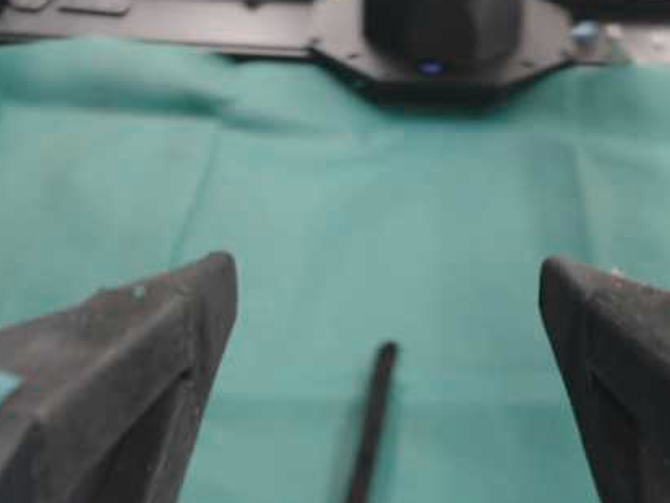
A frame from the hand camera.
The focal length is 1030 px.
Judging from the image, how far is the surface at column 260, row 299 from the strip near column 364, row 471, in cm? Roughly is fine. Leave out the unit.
14
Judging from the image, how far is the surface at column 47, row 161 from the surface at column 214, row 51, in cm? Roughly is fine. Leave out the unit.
19
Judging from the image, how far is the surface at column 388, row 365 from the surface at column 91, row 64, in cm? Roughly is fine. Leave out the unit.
37
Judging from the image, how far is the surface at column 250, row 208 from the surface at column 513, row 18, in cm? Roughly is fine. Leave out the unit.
28
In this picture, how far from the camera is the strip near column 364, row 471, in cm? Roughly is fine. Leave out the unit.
46
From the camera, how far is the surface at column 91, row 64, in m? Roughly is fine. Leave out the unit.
0.76
